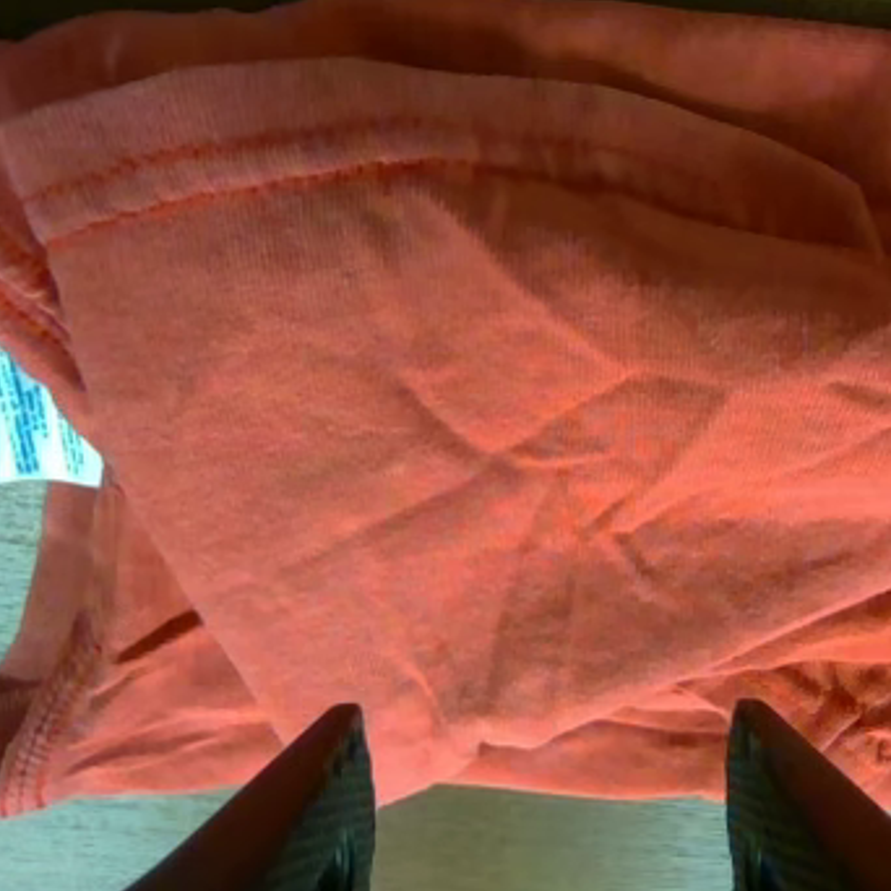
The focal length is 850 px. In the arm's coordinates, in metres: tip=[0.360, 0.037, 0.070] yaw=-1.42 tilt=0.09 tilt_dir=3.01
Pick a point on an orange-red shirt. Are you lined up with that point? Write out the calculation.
Orange-red shirt: at (709, 420)
Where the gripper would land: (557, 512)
Error right in the image ≈ 0.021 m
Error up in the image ≈ 0.020 m
Image right, in the arm's axes = (cos(yaw), sin(yaw)) = (cos(-1.42), sin(-1.42)) = (0.150, -0.989)
Image up, in the arm's axes = (-sin(yaw), cos(yaw)) = (0.989, 0.150)
Move = error right · image right + error up · image up = 0.021 · (0.150, -0.989) + 0.020 · (0.989, 0.150) = (0.023, -0.018) m
New position = tip + move = (0.360, 0.037) + (0.023, -0.018) = (0.383, 0.019) m
Distance to move = √(0.023² + (-0.018)²) = 0.029 m
Lined up (within 0.02 m)? 0.029 ≥ 0.02, so no
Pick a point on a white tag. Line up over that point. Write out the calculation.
White tag: at (14, 420)
Where the gripper would land: (557, 512)
Error right in the image ≈ -0.100 m
Error up in the image ≈ 0.003 m
Image right, in the arm's axes = (cos(yaw), sin(yaw)) = (cos(-1.42), sin(-1.42)) = (0.150, -0.989)
Image up, in the arm's axes = (-sin(yaw), cos(yaw)) = (0.989, 0.150)
Move = error right · image right + error up · image up = -0.100 · (0.150, -0.989) + 0.003 · (0.989, 0.150) = (-0.012, 0.099) m
New position = tip + move = (0.360, 0.037) + (-0.012, 0.099) = (0.348, 0.136) m
Distance to move = √((-0.012)² + 0.099²) = 0.100 m
Lined up already (within 0.02 m)? 0.100 ≥ 0.02, so no
